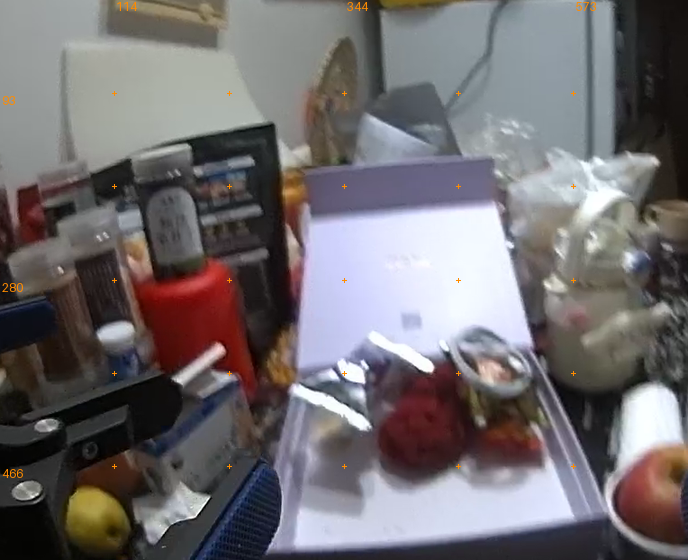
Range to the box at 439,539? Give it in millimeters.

About 302 mm

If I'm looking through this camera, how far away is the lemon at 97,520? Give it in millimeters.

About 376 mm

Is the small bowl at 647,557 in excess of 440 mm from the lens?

No

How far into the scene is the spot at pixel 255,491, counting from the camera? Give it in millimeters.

About 107 mm

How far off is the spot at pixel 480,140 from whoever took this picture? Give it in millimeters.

About 876 mm

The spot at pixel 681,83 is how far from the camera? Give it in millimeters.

About 3087 mm

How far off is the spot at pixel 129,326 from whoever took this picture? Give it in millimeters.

About 449 mm

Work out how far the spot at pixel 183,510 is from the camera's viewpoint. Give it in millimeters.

About 405 mm

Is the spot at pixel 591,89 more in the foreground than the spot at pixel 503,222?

No

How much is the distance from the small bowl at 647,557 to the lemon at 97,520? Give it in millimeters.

About 394 mm

